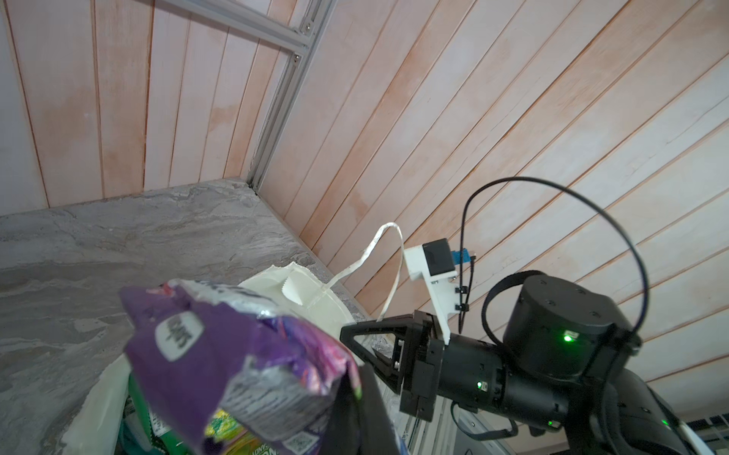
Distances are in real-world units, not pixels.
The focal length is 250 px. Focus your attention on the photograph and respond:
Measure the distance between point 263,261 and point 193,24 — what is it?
419 mm

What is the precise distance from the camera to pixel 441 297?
0.253m

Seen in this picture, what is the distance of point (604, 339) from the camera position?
0.591 feet

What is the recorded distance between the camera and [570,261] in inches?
19.01

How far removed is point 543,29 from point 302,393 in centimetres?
56.9

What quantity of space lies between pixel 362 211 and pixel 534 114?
1.270 feet

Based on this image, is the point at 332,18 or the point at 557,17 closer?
the point at 557,17

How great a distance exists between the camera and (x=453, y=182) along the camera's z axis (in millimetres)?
533

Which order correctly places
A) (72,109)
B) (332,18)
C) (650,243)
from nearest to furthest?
(72,109) → (650,243) → (332,18)

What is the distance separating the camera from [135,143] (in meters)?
0.459

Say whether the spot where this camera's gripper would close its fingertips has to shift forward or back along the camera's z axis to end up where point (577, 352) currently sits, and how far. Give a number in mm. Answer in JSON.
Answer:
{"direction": "forward", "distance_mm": 88}

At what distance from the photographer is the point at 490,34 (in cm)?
43.4

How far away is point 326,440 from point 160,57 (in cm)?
55.2

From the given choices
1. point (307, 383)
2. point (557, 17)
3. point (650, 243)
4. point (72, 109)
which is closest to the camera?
point (307, 383)

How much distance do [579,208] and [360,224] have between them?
441mm

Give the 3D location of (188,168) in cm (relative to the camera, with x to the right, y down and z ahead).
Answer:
(-38.6, -13.8, 57.7)

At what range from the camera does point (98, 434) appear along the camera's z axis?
5.65 inches

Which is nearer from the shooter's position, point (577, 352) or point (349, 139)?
point (577, 352)

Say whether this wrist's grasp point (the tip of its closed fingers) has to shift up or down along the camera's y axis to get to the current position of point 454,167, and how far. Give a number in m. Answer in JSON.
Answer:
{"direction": "up", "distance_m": 0.177}

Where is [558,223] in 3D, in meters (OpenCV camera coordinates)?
(0.373, -0.016, 0.474)

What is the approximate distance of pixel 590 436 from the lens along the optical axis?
0.637 ft

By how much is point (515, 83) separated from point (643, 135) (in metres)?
0.200

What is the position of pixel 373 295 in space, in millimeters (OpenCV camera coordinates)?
(40, 163, 711)

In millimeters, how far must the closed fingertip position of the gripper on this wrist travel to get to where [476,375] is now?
177

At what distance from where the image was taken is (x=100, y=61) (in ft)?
1.166

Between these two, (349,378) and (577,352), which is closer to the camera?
(349,378)

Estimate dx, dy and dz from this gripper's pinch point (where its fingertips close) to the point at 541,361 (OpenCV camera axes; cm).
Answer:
(14.2, 4.3, 10.2)
